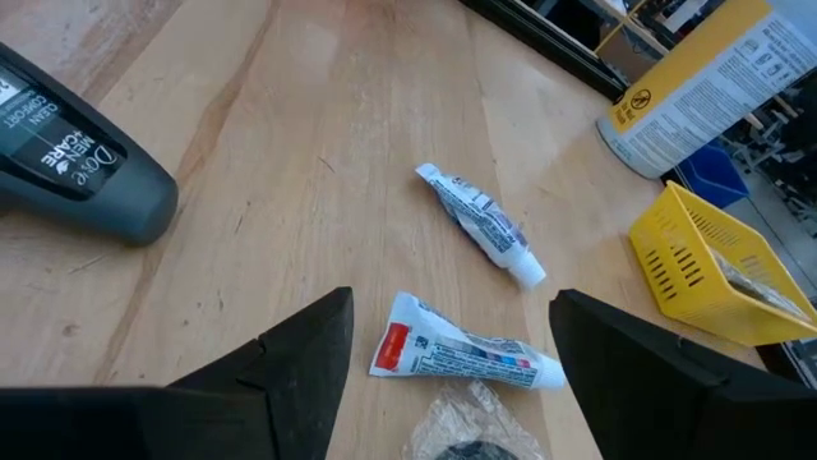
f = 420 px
the packet at pixel (462, 428) approach-axis distance ahead of gripper:
4.1 centimeters
the packet at pixel (462, 428) left-right relation to gripper:
right
